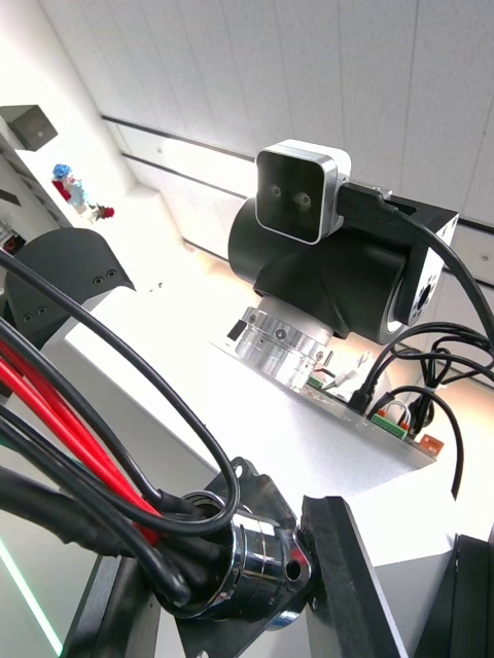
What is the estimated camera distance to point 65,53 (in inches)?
98.94

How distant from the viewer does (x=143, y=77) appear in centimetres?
225.5

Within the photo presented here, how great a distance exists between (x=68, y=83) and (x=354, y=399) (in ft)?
9.869

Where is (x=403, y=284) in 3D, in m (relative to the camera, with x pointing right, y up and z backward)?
(0.089, 0.024, -0.224)

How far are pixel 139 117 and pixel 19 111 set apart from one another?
2.284 feet

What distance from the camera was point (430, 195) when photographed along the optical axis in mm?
1708

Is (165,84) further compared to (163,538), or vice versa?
(165,84)

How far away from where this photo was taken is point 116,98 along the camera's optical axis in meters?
2.578

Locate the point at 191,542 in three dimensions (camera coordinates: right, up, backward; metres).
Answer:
(-0.011, -0.046, -0.086)

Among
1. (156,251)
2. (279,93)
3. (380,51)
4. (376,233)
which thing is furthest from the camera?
(156,251)

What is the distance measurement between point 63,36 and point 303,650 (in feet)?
10.373

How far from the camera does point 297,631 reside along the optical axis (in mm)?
140

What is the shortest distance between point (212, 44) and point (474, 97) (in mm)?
1134

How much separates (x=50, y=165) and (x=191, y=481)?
301.1cm

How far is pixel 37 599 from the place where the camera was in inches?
7.83

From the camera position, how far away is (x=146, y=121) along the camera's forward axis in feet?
8.438

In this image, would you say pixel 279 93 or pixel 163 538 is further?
pixel 279 93

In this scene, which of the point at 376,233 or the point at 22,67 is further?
the point at 22,67

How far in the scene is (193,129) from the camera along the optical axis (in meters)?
2.347

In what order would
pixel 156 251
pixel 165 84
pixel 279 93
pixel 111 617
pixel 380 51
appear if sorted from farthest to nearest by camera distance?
pixel 156 251, pixel 165 84, pixel 279 93, pixel 380 51, pixel 111 617

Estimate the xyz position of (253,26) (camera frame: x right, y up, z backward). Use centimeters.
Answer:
(4.0, 120.2, -158.9)

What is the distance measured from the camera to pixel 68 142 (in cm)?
271.5

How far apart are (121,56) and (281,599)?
2.743 metres
